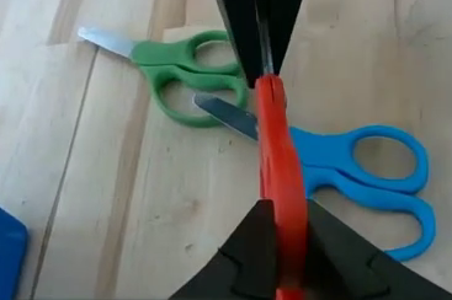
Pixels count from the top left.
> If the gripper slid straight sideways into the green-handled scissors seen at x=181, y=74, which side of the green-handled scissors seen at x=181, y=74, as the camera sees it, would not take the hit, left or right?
left
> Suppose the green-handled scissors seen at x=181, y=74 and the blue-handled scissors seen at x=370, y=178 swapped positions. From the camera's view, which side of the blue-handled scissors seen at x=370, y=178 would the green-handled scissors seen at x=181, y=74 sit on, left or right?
right
